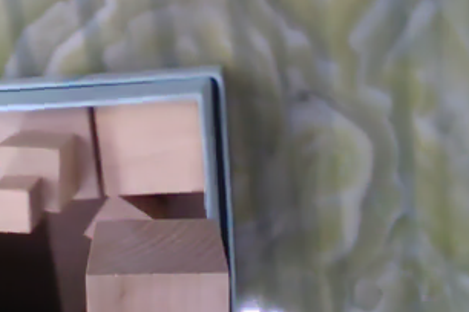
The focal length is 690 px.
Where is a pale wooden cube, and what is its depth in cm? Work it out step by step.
Position in the image: (183, 282)
Edges: (88, 311), (229, 311)
Apparent size = 229 − 88 = 141 px
Physical size ≈ 3.4 cm
Distance = focal length × physical size ÷ apparent size = 690 × 3.4 ÷ 141 = 16.6 cm
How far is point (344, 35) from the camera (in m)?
0.360
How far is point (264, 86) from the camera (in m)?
0.373
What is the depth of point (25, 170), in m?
0.309
